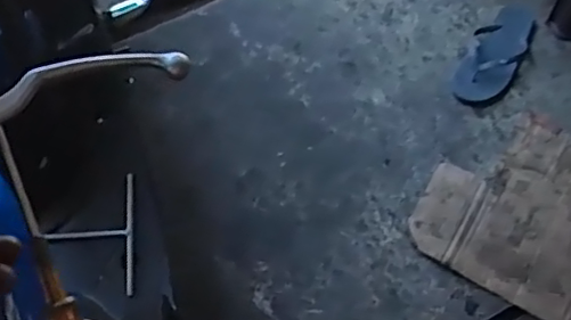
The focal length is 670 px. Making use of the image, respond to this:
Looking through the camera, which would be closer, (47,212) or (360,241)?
(47,212)

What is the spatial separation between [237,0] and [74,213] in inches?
30.49

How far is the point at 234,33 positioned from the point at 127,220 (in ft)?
2.190

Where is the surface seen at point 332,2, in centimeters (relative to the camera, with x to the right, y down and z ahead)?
(11.5, -38.8, 165.5)

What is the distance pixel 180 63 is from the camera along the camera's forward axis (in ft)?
1.415

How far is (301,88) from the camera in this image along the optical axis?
154.0cm

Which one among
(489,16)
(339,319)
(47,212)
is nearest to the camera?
(47,212)

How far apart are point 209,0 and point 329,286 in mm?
806

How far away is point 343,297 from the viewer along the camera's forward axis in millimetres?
1333

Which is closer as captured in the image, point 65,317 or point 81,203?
point 65,317

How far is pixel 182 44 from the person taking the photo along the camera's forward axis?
5.225 feet

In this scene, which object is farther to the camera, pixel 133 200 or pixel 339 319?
pixel 339 319

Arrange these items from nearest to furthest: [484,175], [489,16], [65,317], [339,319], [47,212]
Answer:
[65,317]
[47,212]
[339,319]
[484,175]
[489,16]

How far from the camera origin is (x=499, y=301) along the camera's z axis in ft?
4.381

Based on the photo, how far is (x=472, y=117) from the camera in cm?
152.1

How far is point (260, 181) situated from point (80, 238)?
1.490ft

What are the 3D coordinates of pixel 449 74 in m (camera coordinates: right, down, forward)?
(0.383, -0.199, 1.566)

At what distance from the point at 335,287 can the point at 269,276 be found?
0.135 meters

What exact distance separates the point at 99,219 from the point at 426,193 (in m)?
0.688

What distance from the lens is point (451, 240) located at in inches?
54.50

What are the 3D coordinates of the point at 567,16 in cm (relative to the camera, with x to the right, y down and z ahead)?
(65.4, -33.4, 156.1)

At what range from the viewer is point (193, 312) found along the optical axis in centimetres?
133.6

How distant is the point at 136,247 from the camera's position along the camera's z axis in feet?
3.567
